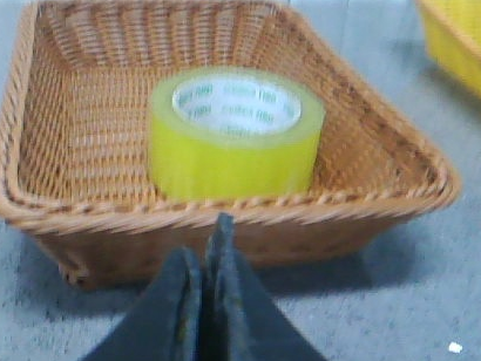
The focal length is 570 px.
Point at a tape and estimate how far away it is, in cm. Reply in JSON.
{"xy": [244, 150], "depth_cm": 31.6}
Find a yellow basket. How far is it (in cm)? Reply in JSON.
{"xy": [473, 22], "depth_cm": 65.1}
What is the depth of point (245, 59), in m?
0.557
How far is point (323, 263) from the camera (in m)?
0.335
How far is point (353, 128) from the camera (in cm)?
38.7
